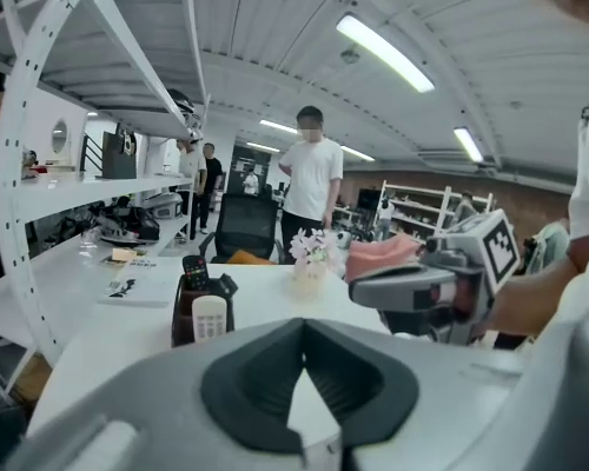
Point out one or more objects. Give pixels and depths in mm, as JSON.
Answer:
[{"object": "white remote", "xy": [209, 318], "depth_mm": 251}, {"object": "black remote", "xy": [194, 273], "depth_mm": 327}]

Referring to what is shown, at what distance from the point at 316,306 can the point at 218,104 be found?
16.316ft

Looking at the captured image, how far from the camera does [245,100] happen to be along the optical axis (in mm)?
3285

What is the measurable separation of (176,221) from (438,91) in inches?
139.50

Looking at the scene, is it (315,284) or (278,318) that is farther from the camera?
(315,284)

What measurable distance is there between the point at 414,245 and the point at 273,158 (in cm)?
485.6

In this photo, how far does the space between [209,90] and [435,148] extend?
5.208 m

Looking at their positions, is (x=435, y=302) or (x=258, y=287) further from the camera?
(x=258, y=287)

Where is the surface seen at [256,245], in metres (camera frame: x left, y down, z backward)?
(0.319, 0.084, -1.462)

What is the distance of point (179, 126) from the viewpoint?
102.7cm

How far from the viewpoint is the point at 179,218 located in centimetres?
166.3

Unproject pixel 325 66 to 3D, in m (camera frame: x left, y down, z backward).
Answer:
(-0.427, -2.346, -1.869)

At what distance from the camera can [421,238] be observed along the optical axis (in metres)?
3.838

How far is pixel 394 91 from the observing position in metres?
1.975

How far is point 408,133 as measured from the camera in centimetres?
311.3

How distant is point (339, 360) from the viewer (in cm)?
7.5

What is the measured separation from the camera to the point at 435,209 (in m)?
3.521
